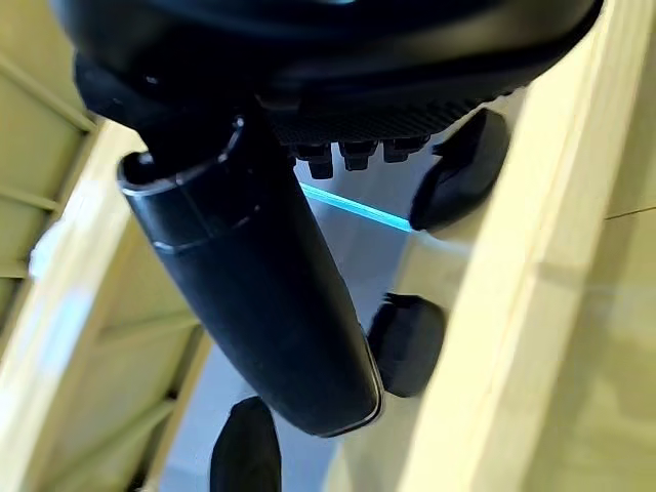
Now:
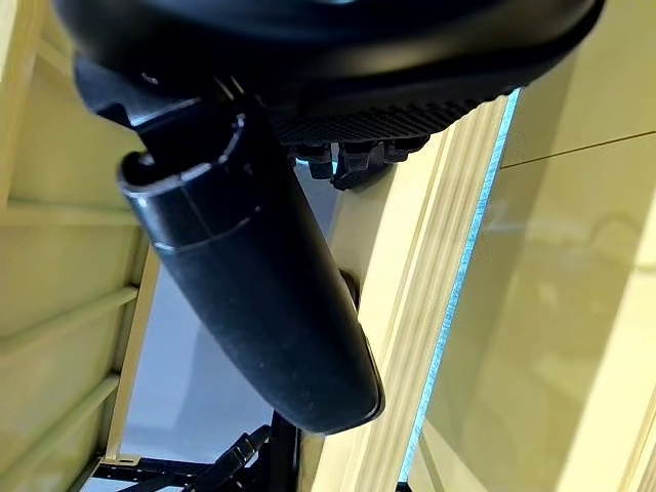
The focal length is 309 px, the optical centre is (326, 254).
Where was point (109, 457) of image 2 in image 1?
[145, 490]
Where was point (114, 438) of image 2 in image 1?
[155, 469]
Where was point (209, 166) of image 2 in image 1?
on the gripper
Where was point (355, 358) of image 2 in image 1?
on the gripper
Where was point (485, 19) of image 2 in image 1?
on the gripper
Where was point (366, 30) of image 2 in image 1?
on the gripper
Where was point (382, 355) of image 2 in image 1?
[508, 380]
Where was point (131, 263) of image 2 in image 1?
hidden
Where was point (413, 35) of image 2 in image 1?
on the gripper
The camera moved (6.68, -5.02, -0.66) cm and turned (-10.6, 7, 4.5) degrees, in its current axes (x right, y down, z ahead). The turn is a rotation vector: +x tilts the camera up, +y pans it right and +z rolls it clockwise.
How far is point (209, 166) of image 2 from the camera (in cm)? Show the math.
Match in image 1: it moves with the camera, so can't triangulate
Depth ≈ 4.8 cm
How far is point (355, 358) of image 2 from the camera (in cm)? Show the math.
Match in image 1: it moves with the camera, so can't triangulate
Depth ≈ 7.9 cm
